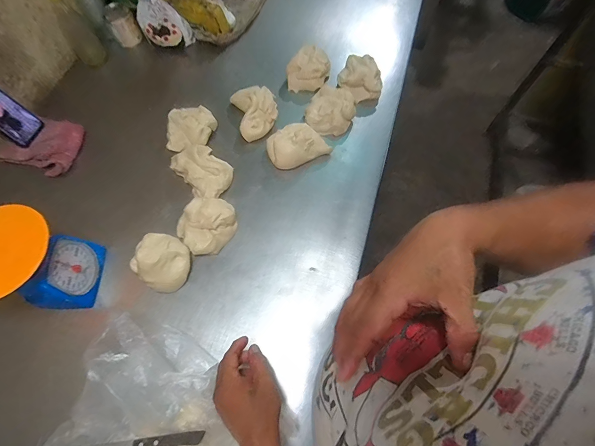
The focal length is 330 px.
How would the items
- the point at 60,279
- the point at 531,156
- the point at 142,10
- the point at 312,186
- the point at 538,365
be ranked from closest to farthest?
the point at 538,365
the point at 60,279
the point at 312,186
the point at 142,10
the point at 531,156

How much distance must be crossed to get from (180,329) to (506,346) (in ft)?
1.781

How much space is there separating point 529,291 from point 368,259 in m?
1.269

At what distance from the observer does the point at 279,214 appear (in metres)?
0.716

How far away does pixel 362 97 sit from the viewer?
0.840 meters

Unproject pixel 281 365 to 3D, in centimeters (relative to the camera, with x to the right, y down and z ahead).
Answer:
(-2.9, 25.8, 60.4)

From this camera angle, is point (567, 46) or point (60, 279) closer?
point (60, 279)

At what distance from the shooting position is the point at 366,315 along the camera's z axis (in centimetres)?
28.0

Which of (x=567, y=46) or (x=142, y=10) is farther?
(x=567, y=46)

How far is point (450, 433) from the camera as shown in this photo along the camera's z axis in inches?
8.05

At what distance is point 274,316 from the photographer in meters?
0.633

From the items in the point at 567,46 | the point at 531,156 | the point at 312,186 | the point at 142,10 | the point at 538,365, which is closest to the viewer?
the point at 538,365

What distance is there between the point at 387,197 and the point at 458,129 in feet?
2.313

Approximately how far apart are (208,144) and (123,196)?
0.225 meters

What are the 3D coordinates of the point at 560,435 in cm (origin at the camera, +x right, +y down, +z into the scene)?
(12.8, 10.4, 16.3)

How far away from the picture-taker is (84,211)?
28.45 inches

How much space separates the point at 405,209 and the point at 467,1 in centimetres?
161.0

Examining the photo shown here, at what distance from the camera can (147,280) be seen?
61.5 cm

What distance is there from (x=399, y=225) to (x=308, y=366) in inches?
46.13

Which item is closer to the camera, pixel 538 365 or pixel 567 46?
pixel 538 365

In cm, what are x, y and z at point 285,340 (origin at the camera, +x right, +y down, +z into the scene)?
(-2.2, 22.0, 62.1)

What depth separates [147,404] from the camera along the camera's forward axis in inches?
20.21

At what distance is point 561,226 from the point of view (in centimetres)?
32.2
